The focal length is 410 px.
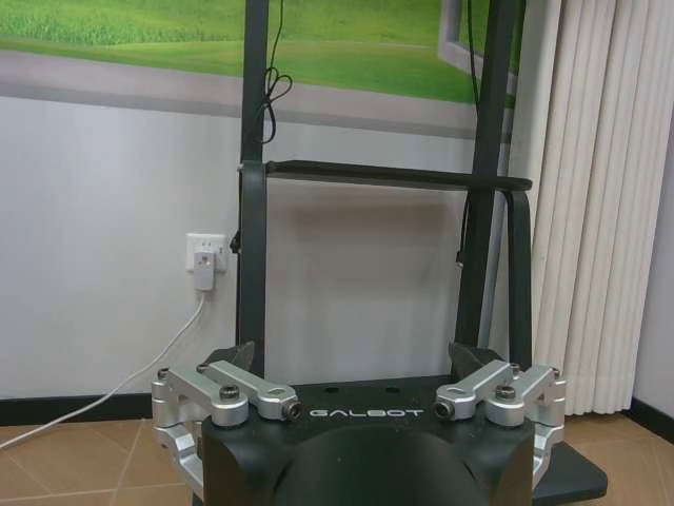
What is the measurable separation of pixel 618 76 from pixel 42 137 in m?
1.232

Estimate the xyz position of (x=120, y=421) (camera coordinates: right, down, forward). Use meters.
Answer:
(-0.477, 0.374, 0.926)

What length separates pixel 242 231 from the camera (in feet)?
2.190

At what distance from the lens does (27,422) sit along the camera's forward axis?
88.6 centimetres

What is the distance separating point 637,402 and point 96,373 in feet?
4.363

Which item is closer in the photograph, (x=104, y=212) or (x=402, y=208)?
(x=104, y=212)

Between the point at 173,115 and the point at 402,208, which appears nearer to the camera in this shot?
the point at 173,115

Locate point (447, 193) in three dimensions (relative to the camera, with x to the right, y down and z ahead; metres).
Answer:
(0.287, -0.155, 1.027)

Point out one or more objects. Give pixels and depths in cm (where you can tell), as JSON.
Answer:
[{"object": "plugged cable", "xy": [204, 263]}, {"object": "shelf", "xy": [390, 173], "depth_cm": 67.4}]

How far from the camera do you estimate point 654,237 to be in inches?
39.49

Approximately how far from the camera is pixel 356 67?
928mm

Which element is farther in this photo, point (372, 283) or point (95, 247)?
point (372, 283)

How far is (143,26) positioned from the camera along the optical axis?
32.44 inches

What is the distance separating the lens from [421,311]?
1060 millimetres

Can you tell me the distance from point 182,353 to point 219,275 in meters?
0.201

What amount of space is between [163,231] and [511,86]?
2.920 feet

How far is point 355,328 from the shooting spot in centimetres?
102.7

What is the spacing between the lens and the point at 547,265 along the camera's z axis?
3.090 feet
